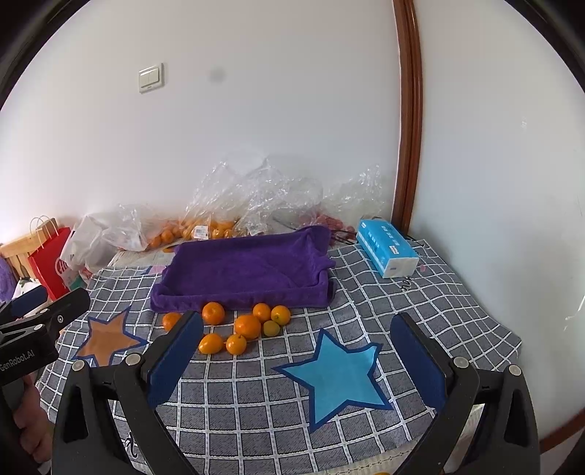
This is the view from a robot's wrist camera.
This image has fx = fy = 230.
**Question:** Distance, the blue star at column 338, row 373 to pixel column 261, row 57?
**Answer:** about 75.5 cm

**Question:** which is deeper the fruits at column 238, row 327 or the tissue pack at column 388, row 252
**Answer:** the tissue pack

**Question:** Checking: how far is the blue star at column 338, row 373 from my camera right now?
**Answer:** about 28.4 cm

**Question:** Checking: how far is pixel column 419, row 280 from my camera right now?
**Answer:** about 44.6 cm

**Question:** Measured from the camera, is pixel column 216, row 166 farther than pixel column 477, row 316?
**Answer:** yes

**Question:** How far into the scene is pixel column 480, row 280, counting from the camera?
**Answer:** about 40.8 cm

